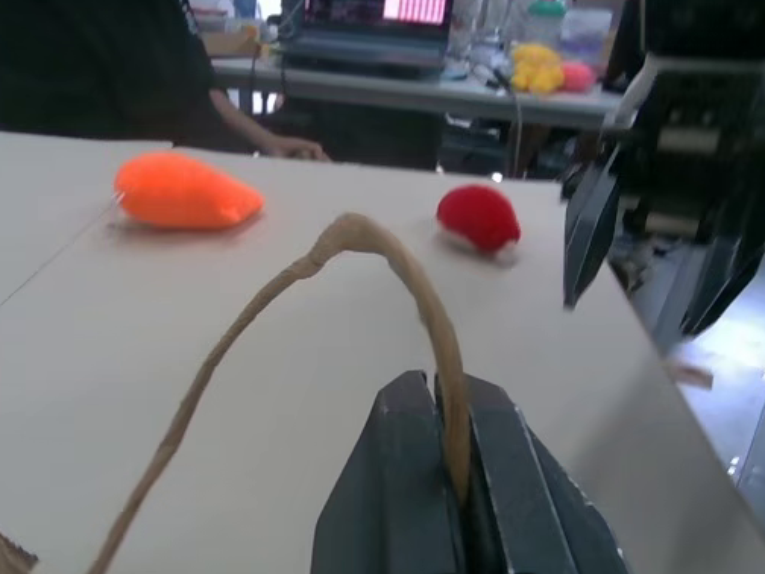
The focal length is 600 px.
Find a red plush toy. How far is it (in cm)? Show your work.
Location: (480, 219)
Edge pixels: (447, 195), (518, 239)
Apparent size = sqrt((518 - 447)^2 + (239 - 195)^2) = 84 px
Physical size ≈ 6.8 cm
Distance from the camera = focal length * physical size / apparent size = 600 * 6.8 / 84 = 48.6 cm
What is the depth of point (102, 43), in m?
0.90
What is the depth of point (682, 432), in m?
0.32
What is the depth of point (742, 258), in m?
0.22
